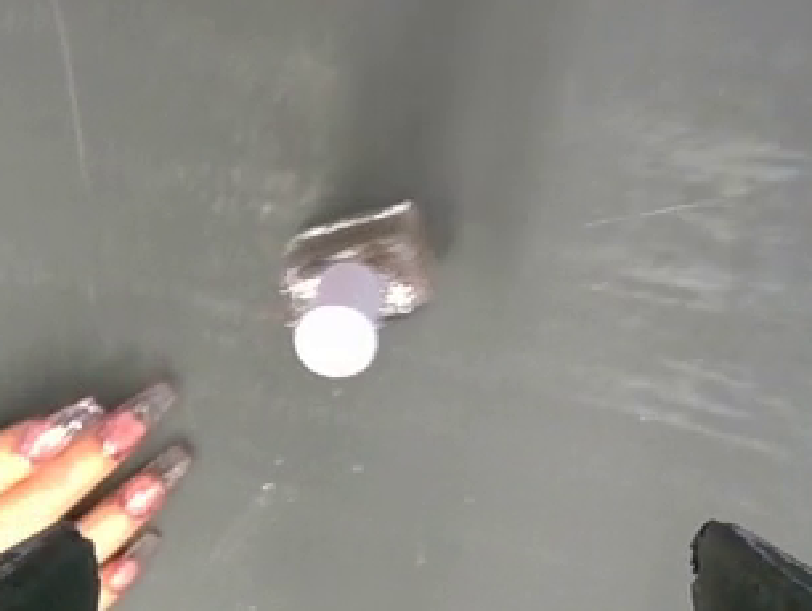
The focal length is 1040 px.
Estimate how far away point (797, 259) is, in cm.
26.6
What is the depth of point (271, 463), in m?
0.298
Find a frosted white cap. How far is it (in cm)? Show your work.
Position in the image: (335, 338)
Edges: (295, 341), (378, 341)
Span in the image = 378 - 295 = 83 px
Physical span ≈ 1.7 cm
Distance from the camera = focal length * physical span / span in the image = 1040 * 1.7 / 83 = 21.3 cm
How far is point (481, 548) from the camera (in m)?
0.305
